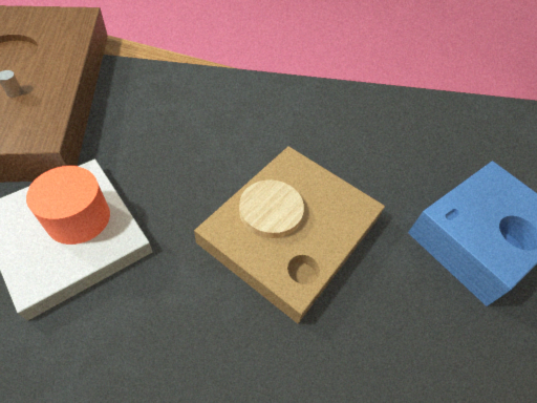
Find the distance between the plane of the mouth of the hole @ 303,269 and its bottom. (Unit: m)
0.01 m
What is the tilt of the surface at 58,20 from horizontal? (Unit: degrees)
0°
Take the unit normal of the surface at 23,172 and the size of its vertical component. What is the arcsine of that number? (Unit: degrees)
0°
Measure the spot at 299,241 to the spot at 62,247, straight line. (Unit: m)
0.14 m
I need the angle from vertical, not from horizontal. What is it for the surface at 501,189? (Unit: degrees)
90°
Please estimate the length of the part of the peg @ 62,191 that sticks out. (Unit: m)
0.03 m
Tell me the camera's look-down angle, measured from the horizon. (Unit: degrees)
54°
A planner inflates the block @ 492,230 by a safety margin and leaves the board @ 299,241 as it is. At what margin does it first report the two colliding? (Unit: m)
0.02 m
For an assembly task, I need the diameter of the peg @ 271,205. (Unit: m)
0.04 m
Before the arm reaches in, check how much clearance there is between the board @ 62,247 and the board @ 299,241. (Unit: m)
0.03 m
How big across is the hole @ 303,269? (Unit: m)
0.02 m
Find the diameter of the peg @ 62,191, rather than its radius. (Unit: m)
0.04 m
